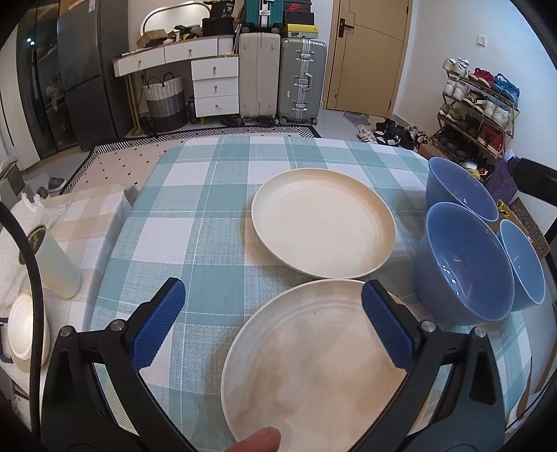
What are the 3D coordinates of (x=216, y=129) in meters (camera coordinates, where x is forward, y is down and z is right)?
(1.906, -0.867, -0.557)

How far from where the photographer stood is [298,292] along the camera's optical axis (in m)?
0.22

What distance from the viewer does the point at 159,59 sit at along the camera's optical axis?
130.3cm

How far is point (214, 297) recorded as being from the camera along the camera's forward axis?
251 millimetres

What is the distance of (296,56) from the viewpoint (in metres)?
1.51

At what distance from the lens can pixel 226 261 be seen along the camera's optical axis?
0.953ft

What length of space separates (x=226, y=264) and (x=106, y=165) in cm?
197.9

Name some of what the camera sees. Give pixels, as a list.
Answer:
- shoe rack [477, 104]
- pale green tumbler [57, 268]

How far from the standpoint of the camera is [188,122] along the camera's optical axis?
201.4 cm

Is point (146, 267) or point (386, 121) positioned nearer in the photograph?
point (146, 267)

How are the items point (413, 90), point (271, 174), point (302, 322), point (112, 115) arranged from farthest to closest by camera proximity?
point (413, 90), point (112, 115), point (271, 174), point (302, 322)

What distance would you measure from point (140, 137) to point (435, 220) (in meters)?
2.42

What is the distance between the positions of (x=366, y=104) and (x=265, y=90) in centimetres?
159.0

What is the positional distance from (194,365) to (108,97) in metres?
2.26

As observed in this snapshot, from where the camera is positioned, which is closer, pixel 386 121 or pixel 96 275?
pixel 96 275

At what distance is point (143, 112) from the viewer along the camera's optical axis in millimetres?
1922

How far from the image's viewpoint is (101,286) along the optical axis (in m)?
0.23

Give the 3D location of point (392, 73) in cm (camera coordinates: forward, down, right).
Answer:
(208.0, -197.7, 163.2)
